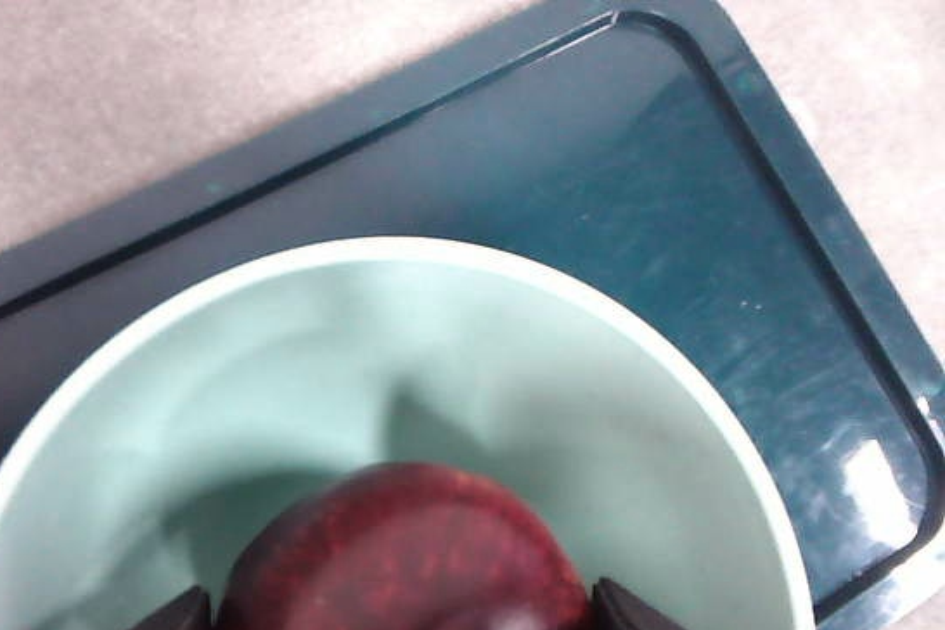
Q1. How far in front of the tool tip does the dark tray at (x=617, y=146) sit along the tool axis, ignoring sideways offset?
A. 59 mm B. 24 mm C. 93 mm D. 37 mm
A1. C

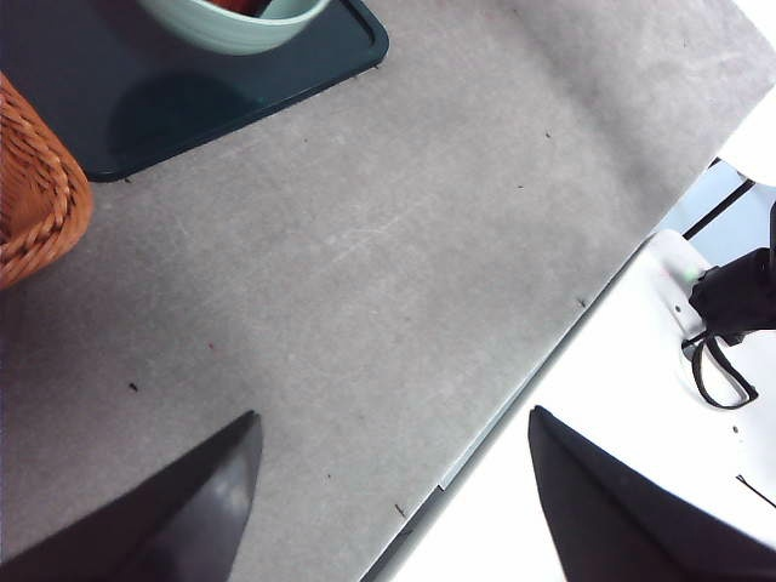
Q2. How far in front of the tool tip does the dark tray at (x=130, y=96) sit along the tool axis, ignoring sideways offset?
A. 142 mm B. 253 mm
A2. B

